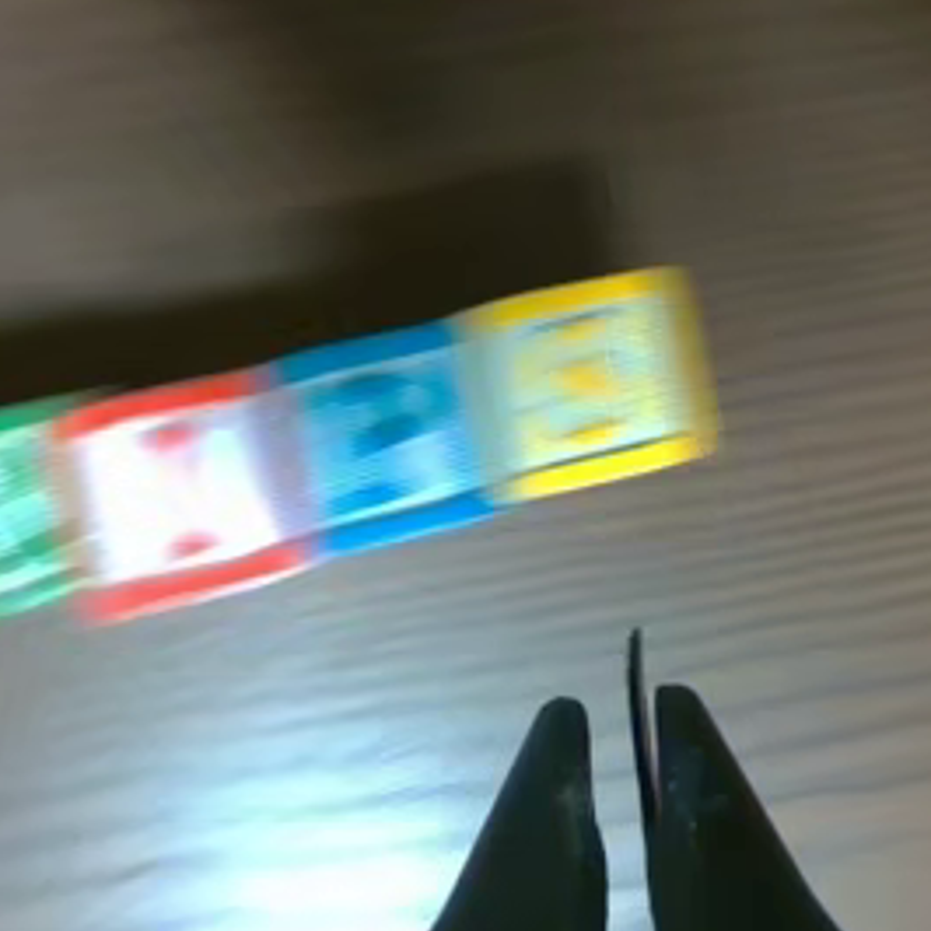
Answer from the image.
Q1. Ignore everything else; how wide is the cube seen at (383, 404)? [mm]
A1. 24 mm or so.

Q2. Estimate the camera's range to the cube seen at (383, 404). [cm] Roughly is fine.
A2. 17 cm or so.

